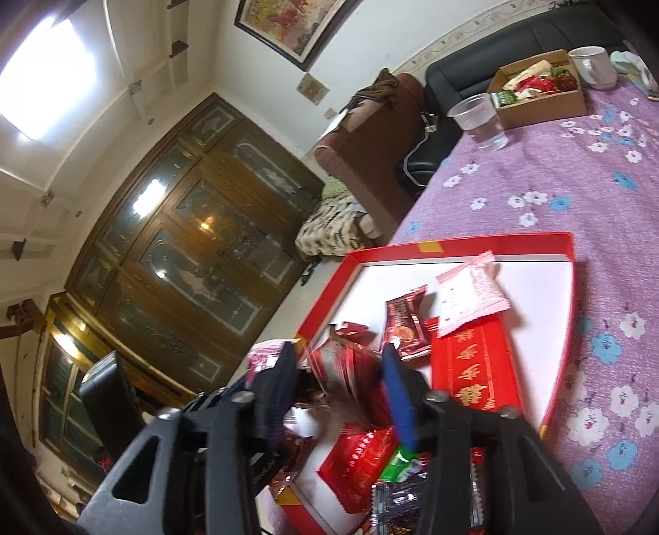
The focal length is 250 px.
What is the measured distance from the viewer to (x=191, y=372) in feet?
8.819

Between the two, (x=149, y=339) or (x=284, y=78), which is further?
(x=149, y=339)

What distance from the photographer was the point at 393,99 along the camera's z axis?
3.724ft

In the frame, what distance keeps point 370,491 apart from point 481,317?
0.446 feet

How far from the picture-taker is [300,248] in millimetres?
2785

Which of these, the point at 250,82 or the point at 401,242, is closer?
the point at 401,242

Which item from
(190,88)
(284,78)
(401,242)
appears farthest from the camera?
(190,88)

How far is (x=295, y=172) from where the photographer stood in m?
3.123

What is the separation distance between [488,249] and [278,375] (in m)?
0.183

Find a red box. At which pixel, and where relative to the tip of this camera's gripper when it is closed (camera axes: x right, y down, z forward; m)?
[478,371], offset (0.081, 0.014, -0.005)

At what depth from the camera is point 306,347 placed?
0.295 m

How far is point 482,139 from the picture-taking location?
10.95 inches

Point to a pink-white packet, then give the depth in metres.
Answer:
(474, 292), 0.159 metres

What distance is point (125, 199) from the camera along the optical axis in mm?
2172

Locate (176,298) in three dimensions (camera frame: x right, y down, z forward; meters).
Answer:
(-1.904, 0.181, 2.581)

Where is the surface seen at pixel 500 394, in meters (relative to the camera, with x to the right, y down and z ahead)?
(0.087, 0.058, 0.104)

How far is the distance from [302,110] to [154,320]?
117.05 inches

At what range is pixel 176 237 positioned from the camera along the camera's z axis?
2.536 metres

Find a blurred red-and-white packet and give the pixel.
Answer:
[346,375]

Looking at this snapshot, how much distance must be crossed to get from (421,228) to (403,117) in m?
1.330
